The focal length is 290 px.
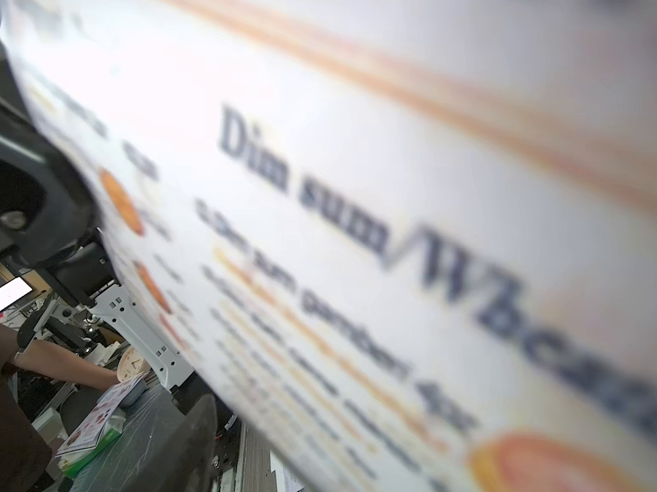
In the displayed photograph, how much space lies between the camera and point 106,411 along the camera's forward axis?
2.449 ft

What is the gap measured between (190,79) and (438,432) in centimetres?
7.8

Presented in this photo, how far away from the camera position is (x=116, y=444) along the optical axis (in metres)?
0.693

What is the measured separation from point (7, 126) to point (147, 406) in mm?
910

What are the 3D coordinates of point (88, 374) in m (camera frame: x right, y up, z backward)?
(-0.795, -0.398, -0.899)

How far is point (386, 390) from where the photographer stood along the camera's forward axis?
64 mm

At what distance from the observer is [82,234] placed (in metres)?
0.099

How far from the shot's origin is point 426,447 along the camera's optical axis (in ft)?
0.215

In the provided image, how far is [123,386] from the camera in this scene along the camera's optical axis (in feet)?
2.731

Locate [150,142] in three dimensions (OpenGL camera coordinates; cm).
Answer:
(-3.3, 1.8, -5.2)

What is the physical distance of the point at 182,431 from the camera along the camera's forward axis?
0.073 meters

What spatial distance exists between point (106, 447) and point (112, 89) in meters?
0.980

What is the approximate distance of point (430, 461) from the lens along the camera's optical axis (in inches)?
2.57

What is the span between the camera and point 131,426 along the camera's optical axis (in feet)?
2.366

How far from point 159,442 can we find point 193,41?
2.673 feet

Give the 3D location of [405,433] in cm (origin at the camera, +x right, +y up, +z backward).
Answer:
(1.8, -4.0, -6.7)

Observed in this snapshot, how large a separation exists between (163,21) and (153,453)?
804mm

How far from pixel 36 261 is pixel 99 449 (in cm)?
87.0
